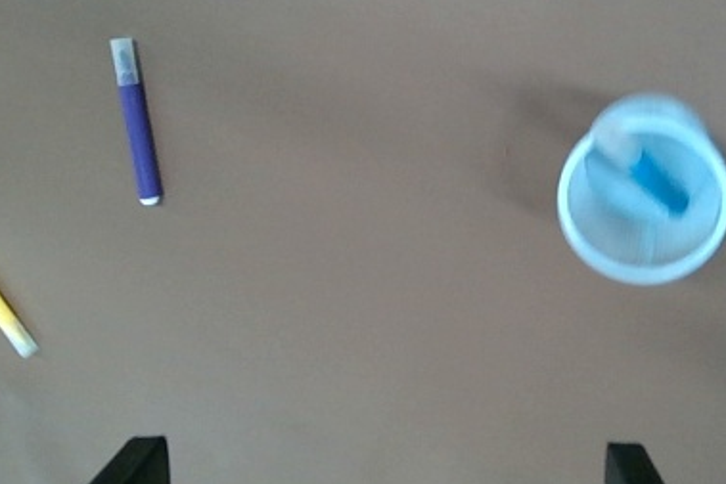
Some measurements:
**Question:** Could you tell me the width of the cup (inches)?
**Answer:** 3.7

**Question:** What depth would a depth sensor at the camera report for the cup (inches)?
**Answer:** 19.0

